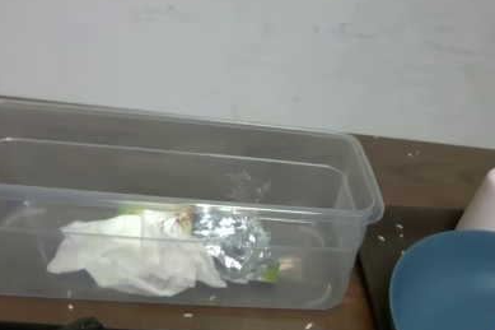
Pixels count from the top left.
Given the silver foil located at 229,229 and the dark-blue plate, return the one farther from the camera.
the dark-blue plate
